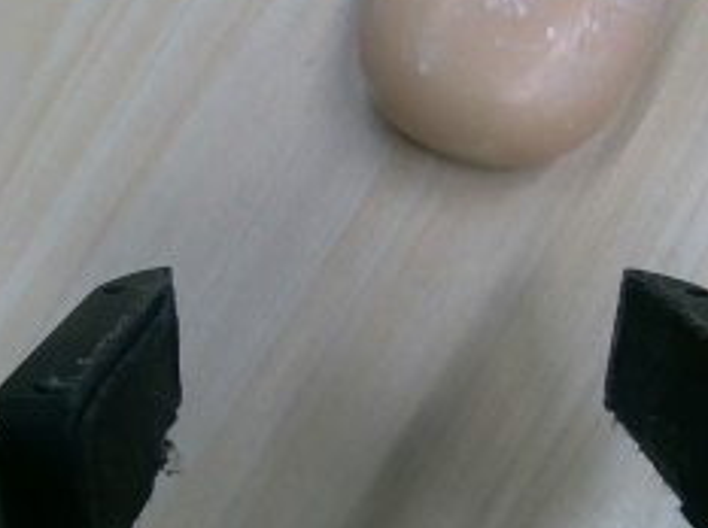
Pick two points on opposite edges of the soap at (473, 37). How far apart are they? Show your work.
True span ≈ 5.7 cm
Edges: (360, 37), (657, 37)
Apparent span = 657 - 360 = 297 px
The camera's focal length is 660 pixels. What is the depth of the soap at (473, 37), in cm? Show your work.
Depth = focal length * true span / apparent span = 660 * 5.7 / 297 = 12.7 cm
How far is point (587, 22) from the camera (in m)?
0.12
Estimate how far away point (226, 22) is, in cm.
15.4
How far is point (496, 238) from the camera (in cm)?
13.9
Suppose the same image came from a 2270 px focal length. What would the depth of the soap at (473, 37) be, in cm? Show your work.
Depth = focal length * true span / apparent span = 2270 * 5.7 / 297 = 43.6 cm
